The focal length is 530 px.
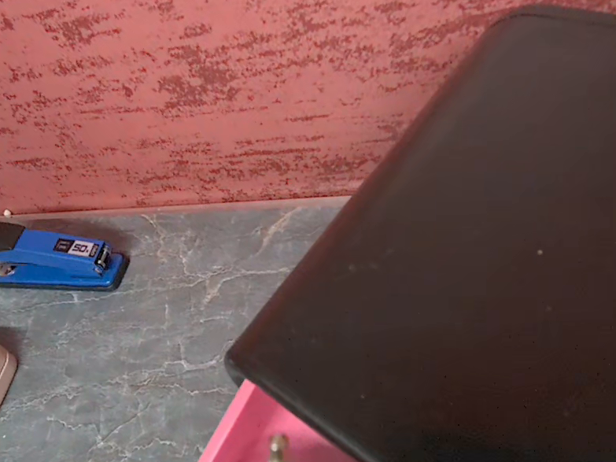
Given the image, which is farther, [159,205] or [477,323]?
[159,205]

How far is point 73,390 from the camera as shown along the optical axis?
40.9cm

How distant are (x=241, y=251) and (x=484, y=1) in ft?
0.810

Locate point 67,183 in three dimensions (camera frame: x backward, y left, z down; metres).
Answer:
(-0.549, 0.255, -0.044)

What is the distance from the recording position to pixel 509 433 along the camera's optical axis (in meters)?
0.137

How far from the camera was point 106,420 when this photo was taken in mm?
384

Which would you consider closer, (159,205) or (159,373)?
(159,373)

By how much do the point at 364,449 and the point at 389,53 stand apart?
0.295 m

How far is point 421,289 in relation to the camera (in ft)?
0.557

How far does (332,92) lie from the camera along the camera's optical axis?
1.355 ft

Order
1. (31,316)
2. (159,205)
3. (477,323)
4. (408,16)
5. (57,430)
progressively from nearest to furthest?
(477,323), (408,16), (57,430), (31,316), (159,205)

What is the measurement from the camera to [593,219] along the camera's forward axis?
0.169 m

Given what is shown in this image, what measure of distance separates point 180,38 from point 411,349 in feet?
1.037

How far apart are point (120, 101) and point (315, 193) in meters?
0.186

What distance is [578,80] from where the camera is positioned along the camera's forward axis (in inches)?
8.11

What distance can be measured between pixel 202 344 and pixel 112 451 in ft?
0.321

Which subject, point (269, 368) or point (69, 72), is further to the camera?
point (69, 72)

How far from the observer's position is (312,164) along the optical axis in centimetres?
47.0

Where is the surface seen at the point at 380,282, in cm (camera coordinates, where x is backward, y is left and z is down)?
(-17.6, -2.3, 1.7)

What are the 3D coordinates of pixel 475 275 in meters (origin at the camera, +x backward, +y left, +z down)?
(-0.168, -0.051, 0.014)

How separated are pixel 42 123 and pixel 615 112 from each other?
1.519 ft

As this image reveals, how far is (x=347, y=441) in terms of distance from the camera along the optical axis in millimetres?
146

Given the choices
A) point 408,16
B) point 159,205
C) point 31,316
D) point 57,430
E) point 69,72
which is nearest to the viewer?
point 408,16
